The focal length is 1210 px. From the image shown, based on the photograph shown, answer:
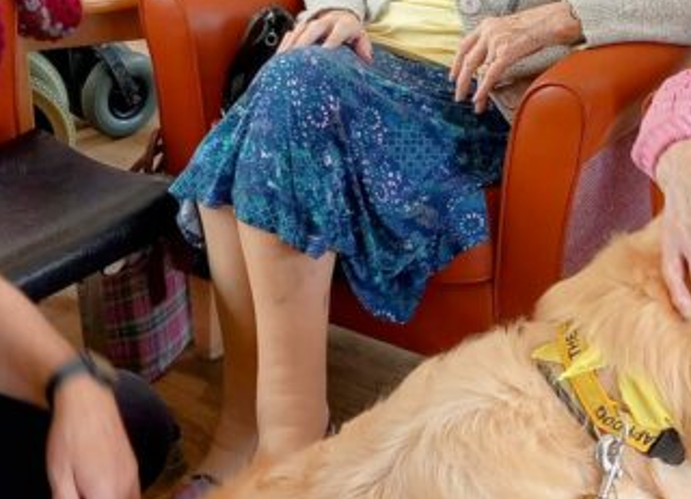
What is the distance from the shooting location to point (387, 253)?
1762 mm

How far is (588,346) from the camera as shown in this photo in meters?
1.03

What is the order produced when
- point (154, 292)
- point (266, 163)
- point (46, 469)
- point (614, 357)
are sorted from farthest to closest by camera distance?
point (154, 292) → point (266, 163) → point (46, 469) → point (614, 357)

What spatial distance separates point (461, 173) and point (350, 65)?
0.77ft

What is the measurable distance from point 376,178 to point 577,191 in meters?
0.29

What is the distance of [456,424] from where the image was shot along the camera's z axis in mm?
1051

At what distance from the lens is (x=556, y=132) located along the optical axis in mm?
1608

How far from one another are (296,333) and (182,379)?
1.82 ft

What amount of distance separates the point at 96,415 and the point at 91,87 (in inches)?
75.0

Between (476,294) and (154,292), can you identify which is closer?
(476,294)

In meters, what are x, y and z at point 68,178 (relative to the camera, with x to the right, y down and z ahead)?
(-0.44, -0.11, 1.96)

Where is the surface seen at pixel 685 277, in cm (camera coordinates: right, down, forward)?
(30, 2, 104)

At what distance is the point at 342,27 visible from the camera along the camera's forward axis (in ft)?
6.44

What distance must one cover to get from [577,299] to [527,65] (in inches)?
31.9

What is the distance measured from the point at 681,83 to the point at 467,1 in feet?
1.85

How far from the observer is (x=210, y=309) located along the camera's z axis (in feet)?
7.70

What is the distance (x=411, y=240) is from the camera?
5.70 feet

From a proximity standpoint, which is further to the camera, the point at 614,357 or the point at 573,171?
the point at 573,171

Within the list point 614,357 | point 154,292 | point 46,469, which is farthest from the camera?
point 154,292

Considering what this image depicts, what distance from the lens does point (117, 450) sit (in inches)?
51.9

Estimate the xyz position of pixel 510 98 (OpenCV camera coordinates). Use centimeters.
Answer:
(26, -24, 187)

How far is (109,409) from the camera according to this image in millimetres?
1337

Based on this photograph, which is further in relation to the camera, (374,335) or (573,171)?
(374,335)
